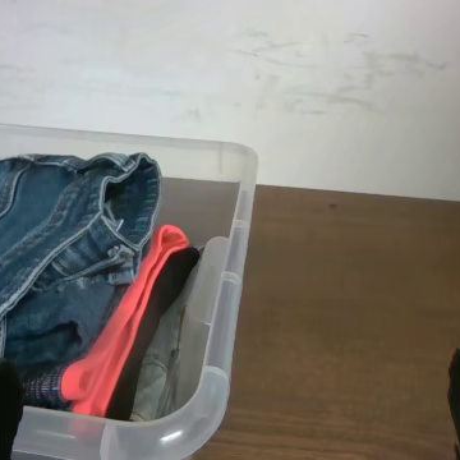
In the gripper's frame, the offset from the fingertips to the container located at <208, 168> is 9 mm left, 30 mm down and 274 mm forward.
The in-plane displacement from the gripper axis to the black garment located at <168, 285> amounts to 35 mm left and 84 mm down.
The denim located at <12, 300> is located 130 mm from the end effector's fingertips.
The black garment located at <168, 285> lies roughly 195 mm from the fingertips.
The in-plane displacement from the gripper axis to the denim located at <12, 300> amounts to 93 mm left and 36 mm down.
